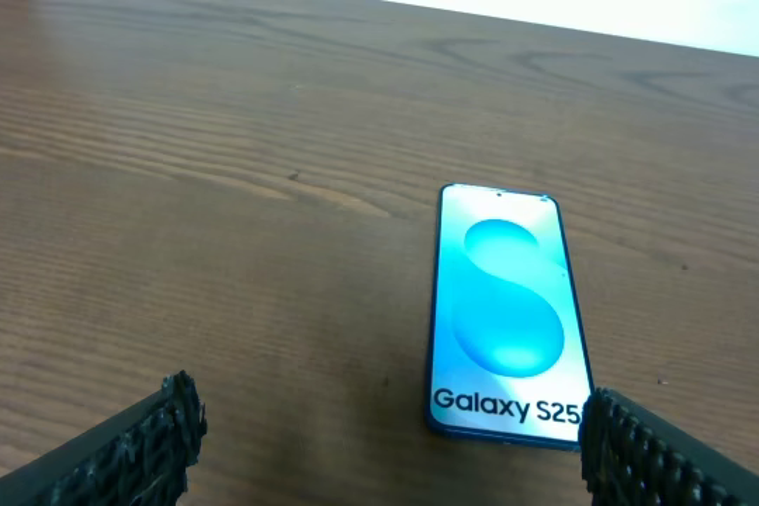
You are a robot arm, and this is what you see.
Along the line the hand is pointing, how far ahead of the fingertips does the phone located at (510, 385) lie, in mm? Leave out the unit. 83
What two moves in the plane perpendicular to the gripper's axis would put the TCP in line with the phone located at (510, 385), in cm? right by 5 / down by 7
